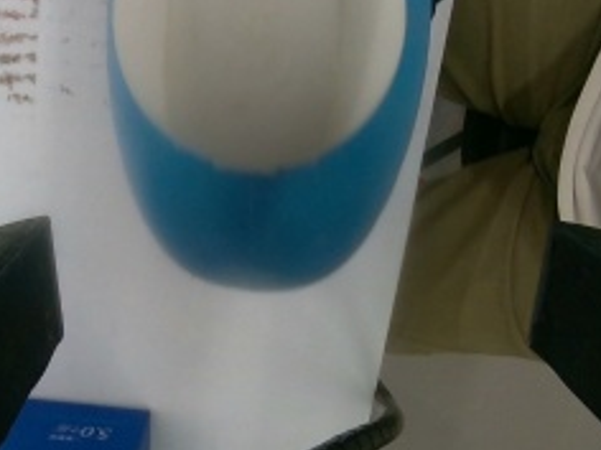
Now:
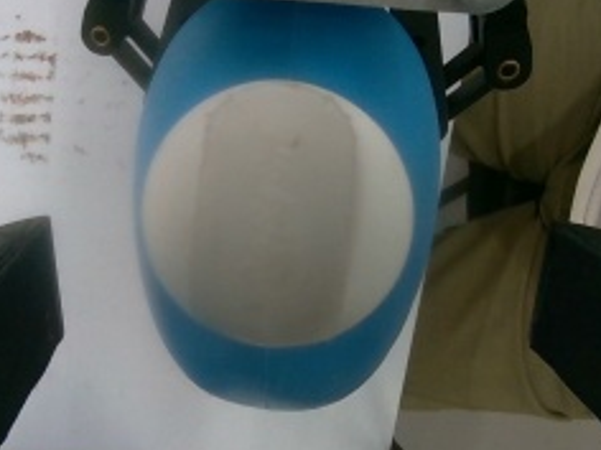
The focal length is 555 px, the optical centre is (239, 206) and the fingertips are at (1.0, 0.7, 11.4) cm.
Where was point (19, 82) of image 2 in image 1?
[2, 21]
